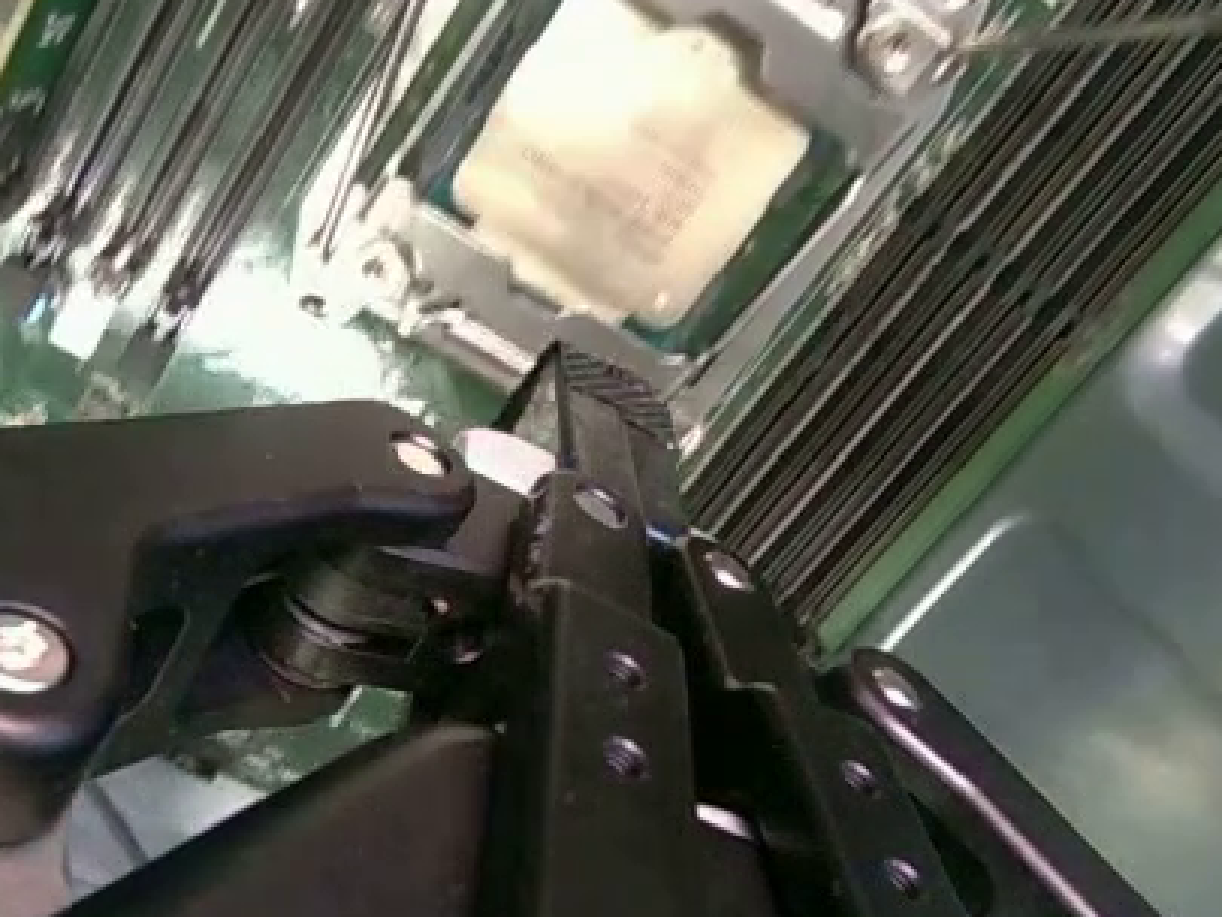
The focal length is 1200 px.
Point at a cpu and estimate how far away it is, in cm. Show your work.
Pixel: (635, 149)
Endpoints: (541, 283), (714, 36)
Size in pixels = sqrt((714 - 541)^2 + (283 - 36)^2) = 302 px
Actual size: about 4.5 cm
Depth = focal length * actual size / size in pixels = 1200 * 4.5 / 302 = 17.9 cm
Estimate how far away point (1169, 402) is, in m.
0.197
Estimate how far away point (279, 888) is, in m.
0.070
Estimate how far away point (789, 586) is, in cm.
22.5
